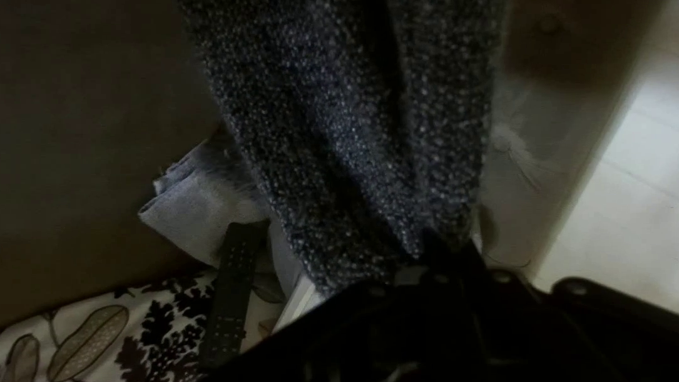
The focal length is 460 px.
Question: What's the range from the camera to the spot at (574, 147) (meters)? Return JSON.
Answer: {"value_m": 0.608}

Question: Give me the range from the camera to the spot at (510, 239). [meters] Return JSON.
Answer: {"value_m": 0.701}

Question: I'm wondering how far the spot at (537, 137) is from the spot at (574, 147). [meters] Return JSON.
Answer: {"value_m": 0.052}

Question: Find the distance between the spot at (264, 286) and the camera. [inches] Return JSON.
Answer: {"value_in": 24.9}

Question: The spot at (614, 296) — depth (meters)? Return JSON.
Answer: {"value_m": 0.112}

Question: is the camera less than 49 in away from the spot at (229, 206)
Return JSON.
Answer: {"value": true}

